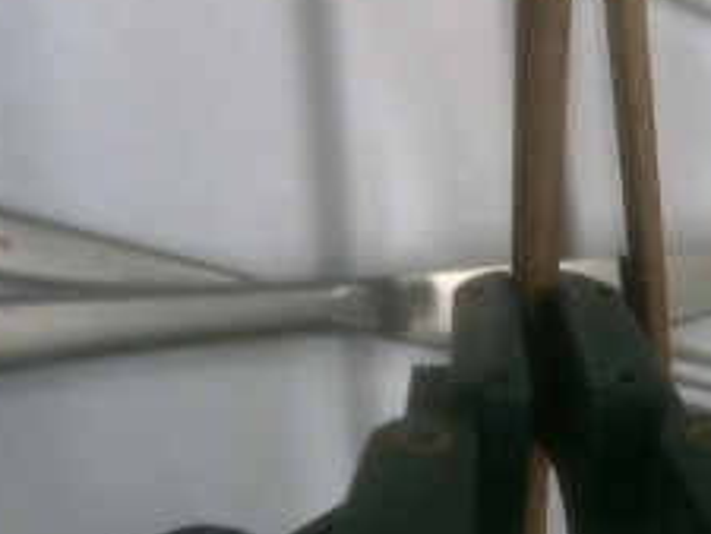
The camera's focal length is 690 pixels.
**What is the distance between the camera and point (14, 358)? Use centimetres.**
Close to 12.5 centimetres.

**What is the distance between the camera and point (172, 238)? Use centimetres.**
Close to 13.7 centimetres.

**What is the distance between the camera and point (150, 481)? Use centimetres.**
Close to 13.8 centimetres.

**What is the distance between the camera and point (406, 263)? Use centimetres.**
Close to 14.7 centimetres.

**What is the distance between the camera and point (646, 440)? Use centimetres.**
Close to 6.9 centimetres.

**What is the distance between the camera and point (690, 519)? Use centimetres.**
Close to 5.7 centimetres.

